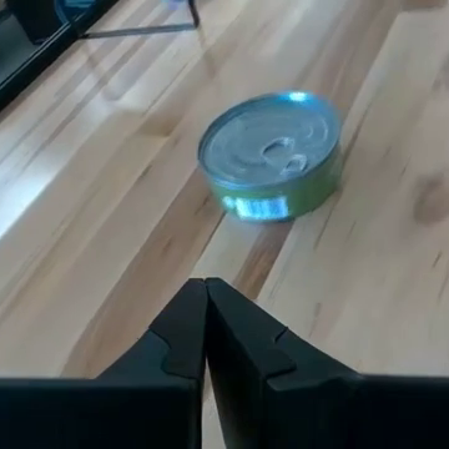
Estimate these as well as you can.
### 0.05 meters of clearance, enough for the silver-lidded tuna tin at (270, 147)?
no

